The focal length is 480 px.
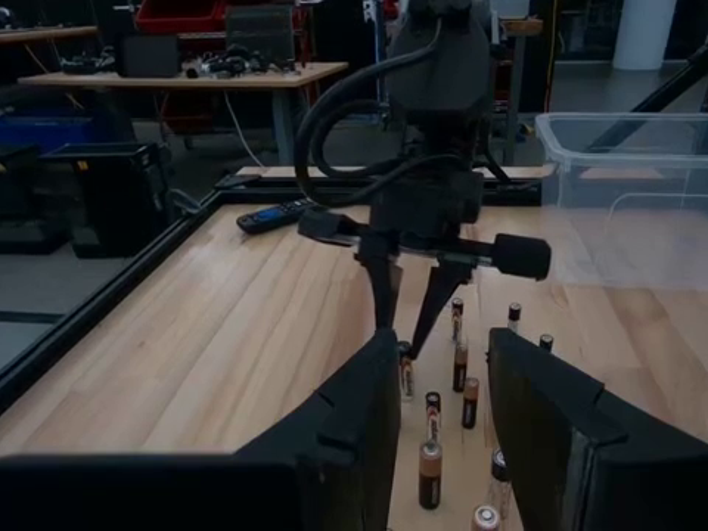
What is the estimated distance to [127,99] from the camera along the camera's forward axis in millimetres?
3502

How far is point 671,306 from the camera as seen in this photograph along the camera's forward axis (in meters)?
0.46

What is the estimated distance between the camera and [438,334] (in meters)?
0.45

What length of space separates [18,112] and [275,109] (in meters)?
1.60

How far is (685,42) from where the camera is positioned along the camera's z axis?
4659 millimetres

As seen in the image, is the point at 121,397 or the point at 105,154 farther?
the point at 105,154

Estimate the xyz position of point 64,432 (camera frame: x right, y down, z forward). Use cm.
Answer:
(-22.1, 12.8, 38.0)

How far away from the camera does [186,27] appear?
128.93 inches

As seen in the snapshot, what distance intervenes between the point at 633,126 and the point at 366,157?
2.91 meters

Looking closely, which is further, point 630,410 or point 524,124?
point 524,124

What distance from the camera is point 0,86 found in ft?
10.47

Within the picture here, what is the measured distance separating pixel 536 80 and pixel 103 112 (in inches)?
115.41

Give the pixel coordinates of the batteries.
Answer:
(434, 428)

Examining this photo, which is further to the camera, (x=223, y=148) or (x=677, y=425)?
(x=223, y=148)

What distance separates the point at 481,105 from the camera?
0.911 ft

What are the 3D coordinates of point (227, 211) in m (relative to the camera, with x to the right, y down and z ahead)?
(-0.191, -0.082, 0.748)

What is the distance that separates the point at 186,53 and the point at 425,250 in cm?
330.0

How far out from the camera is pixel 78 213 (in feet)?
8.15
